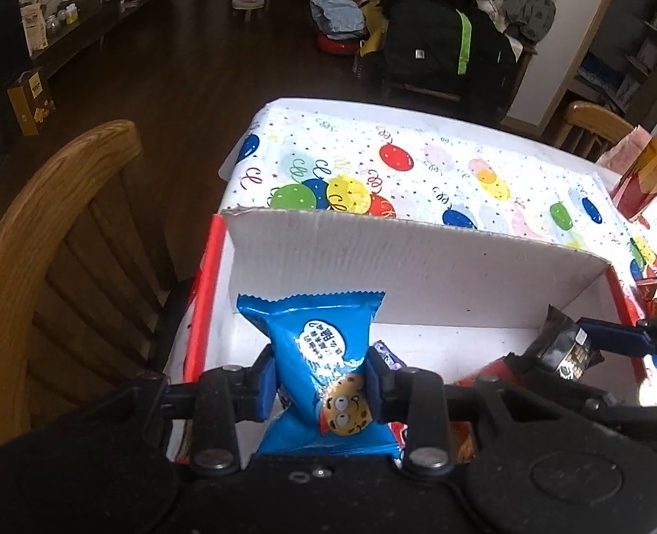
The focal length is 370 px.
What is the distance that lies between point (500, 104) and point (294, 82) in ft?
3.76

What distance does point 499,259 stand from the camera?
0.22 meters

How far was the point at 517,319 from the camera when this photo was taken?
0.28 meters

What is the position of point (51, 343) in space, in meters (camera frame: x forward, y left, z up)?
(0.312, 0.307, -0.085)

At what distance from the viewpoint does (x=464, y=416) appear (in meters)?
0.09

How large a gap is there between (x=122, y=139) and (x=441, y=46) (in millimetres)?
1649

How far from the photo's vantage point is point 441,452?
0.198 feet

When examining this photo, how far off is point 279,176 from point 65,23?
253.8 centimetres

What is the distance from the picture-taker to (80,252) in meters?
0.36

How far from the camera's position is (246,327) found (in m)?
0.26

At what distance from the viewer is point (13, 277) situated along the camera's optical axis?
0.24 metres

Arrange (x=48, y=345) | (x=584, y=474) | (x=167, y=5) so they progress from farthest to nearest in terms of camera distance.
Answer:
(x=167, y=5) → (x=48, y=345) → (x=584, y=474)

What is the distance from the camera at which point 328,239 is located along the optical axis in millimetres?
202

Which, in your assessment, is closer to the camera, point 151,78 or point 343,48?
point 151,78

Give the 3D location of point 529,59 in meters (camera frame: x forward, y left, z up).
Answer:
(1.581, -1.135, 1.166)

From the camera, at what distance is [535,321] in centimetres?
28.4

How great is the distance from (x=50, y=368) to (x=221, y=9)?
3341 mm

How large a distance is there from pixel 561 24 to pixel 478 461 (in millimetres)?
2339

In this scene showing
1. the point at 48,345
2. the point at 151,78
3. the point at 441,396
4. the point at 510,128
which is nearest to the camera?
the point at 441,396

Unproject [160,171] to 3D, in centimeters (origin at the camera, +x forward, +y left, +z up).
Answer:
(132.0, 67.4, 38.3)

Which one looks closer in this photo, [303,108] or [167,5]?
[303,108]

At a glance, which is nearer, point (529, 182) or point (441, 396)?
point (441, 396)

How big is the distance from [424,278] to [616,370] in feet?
0.53
